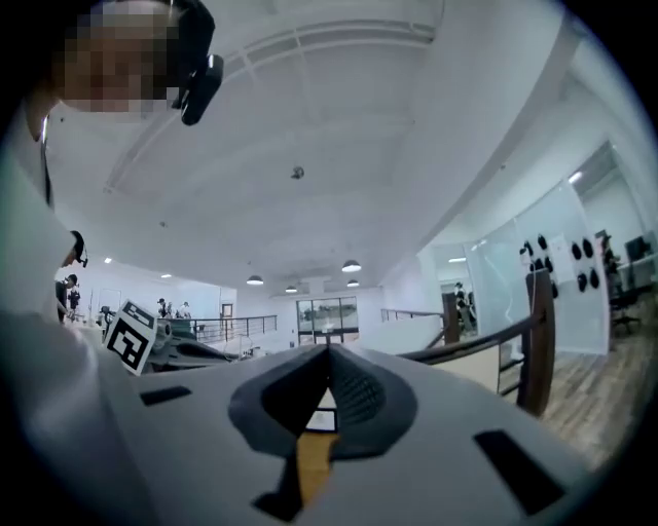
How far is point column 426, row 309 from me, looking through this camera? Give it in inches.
117.3 inches.

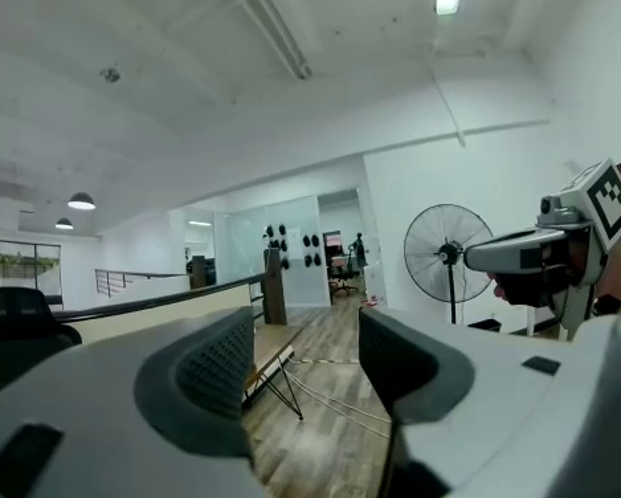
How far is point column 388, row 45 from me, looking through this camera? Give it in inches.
59.9 inches.

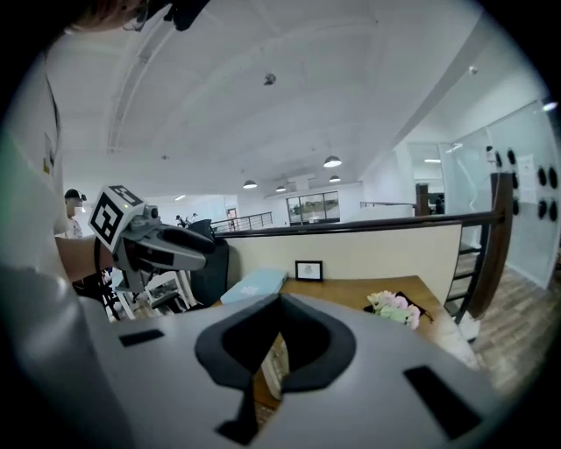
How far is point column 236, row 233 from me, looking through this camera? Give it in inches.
36.2 inches.

